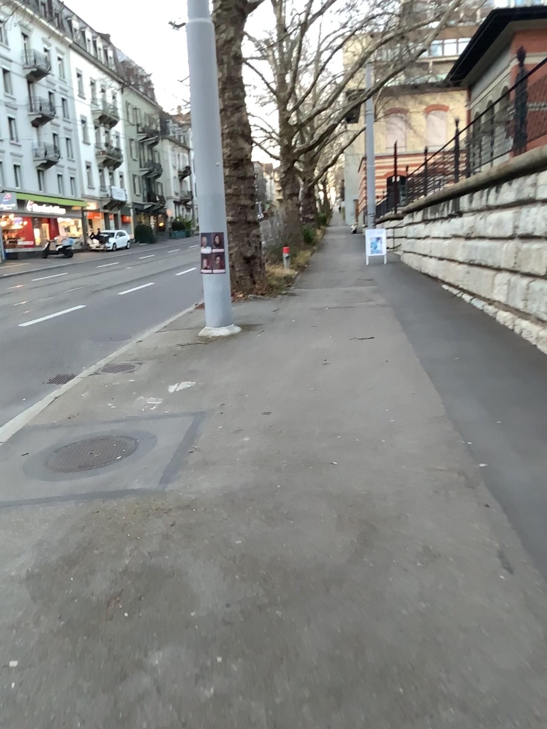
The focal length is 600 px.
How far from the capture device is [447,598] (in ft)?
8.15

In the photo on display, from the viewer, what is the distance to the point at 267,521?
10.7ft

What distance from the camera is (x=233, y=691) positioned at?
207cm

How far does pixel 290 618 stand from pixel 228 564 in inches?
21.1

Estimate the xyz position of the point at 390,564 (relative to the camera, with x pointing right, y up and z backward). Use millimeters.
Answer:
(541, -951, -2764)

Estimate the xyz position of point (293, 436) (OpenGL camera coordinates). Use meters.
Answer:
(0.16, -0.59, -4.49)

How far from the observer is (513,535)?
2914mm

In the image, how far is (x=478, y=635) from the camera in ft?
7.40

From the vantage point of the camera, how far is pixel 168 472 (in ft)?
13.2

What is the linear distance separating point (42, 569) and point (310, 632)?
1441 millimetres

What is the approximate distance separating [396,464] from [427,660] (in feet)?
5.83

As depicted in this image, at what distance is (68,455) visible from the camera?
452 cm

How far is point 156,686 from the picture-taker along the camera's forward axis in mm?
2137

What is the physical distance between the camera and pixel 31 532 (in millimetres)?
3402

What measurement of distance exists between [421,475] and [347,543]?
35.7 inches

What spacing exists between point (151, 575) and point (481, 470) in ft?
6.71

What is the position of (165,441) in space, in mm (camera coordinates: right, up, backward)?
(-815, -646, -4586)
